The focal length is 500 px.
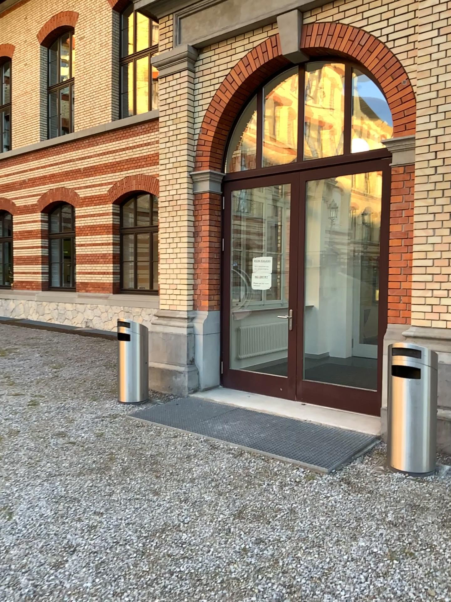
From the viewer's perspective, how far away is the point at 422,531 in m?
3.08

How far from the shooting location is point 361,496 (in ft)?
11.6

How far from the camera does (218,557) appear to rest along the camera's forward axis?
2.83 m

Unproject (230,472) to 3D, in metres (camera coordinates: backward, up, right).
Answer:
(-3.93, -1.40, 0.04)

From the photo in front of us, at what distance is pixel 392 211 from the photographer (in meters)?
4.91

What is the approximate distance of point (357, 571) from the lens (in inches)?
106

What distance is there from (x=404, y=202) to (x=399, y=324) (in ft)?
3.88

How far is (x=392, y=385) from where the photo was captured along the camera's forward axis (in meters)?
4.00

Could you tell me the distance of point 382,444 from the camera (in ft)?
14.5

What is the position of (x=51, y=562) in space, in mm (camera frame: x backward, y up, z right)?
(-2762, -1482, -959)

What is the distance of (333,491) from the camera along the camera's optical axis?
3.61 meters

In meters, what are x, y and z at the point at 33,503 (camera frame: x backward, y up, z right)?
(-3.41, -1.43, -1.31)

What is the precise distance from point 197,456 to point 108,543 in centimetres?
137

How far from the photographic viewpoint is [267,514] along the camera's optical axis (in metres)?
3.29
